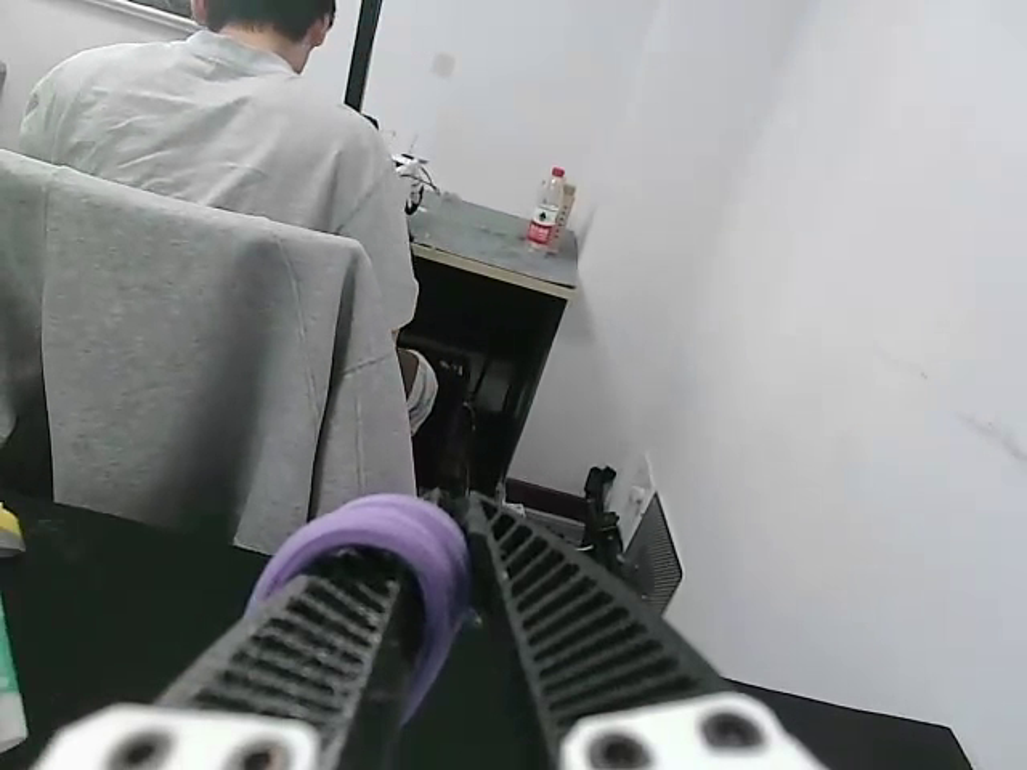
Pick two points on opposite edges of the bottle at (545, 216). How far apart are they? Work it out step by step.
Actual size: about 20.3 cm
Edges: (536, 247), (560, 169)
Size in the image = sqrt((560 - 536)^2 + (247 - 169)^2) = 82 px
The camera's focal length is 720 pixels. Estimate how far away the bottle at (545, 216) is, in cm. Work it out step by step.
Distance from the camera = focal length * actual size / size in the image = 720 * 20.3 / 82 = 178.2 cm
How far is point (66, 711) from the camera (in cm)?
43.9
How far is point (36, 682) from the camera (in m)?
0.451
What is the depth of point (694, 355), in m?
1.593
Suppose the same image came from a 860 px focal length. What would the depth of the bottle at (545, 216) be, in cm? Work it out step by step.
Distance from the camera = focal length * actual size / size in the image = 860 * 20.3 / 82 = 212.9 cm
